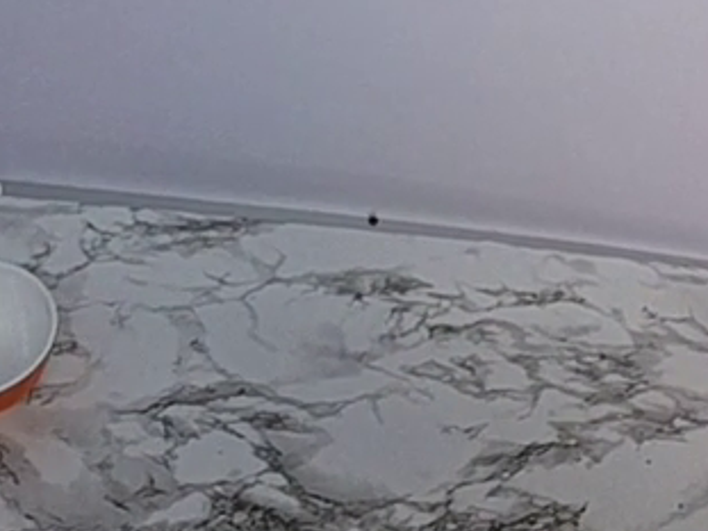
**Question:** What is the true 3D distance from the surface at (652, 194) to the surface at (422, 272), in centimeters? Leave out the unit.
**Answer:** 25.7

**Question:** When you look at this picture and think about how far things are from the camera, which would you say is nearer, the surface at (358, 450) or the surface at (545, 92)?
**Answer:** surface at (358, 450)

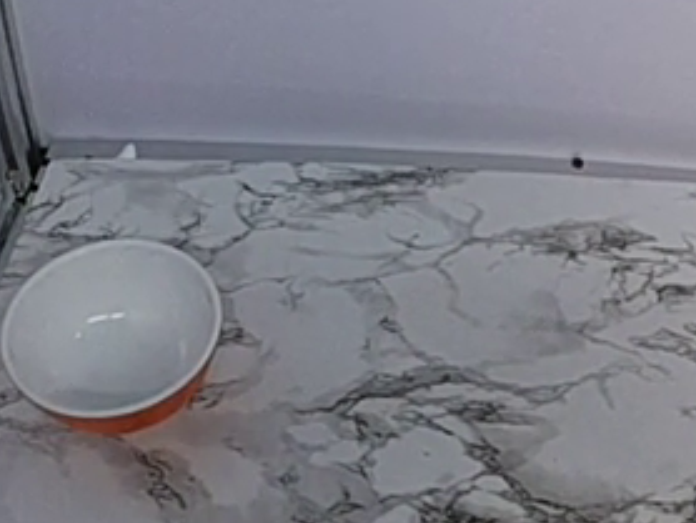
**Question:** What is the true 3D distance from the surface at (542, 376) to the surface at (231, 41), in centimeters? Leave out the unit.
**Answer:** 31.4

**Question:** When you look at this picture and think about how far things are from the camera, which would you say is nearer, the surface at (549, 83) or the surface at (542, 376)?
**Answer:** surface at (542, 376)

